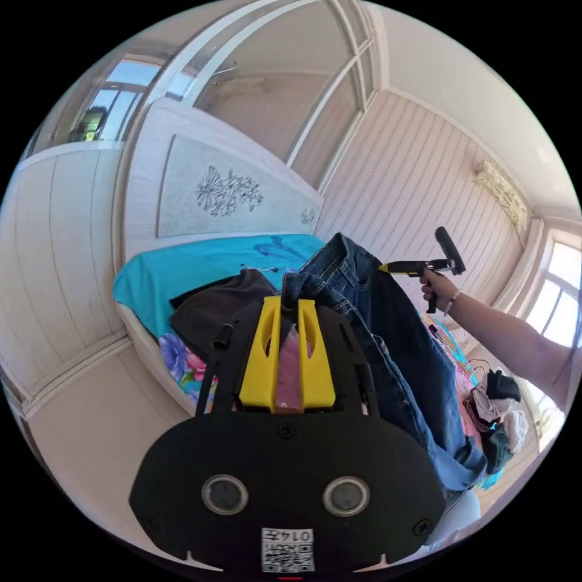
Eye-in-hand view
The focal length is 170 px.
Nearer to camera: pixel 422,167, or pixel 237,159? pixel 237,159
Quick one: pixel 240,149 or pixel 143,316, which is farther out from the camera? pixel 240,149
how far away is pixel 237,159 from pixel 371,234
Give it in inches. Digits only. 81.5
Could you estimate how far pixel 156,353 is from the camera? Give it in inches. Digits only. 14.3
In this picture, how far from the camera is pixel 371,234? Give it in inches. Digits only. 85.8
